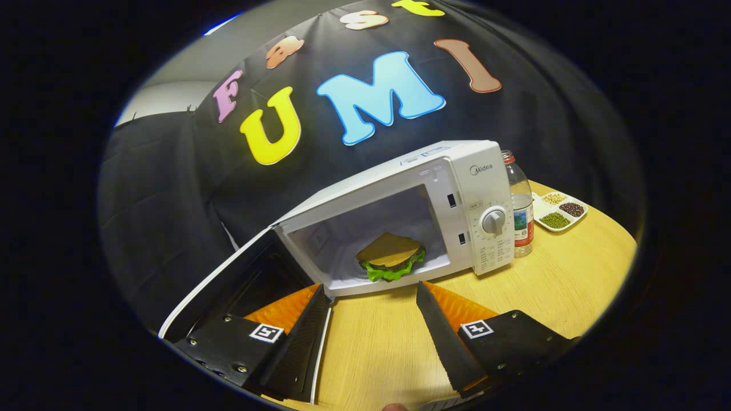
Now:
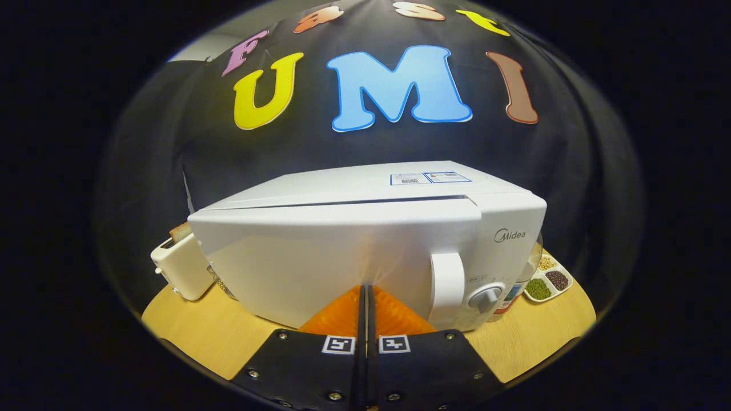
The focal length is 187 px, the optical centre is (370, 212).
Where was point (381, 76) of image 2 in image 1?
[365, 91]
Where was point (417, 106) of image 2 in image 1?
[402, 107]
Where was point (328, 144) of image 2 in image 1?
[346, 157]
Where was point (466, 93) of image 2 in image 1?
[434, 84]
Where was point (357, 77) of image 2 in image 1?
[346, 97]
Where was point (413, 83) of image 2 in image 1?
[392, 90]
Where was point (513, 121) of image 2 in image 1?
[480, 94]
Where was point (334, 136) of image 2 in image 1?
[348, 149]
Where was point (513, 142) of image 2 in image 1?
[488, 111]
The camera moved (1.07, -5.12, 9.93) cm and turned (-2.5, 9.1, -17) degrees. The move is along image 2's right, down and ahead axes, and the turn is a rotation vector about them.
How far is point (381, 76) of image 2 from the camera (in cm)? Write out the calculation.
In image 1: (365, 91)
Lens distortion: too large to triangulate
Estimated depth ≈ 35.5 cm
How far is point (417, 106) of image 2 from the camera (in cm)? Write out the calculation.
In image 1: (402, 107)
Lens distortion: too large to triangulate
Estimated depth ≈ 37.5 cm
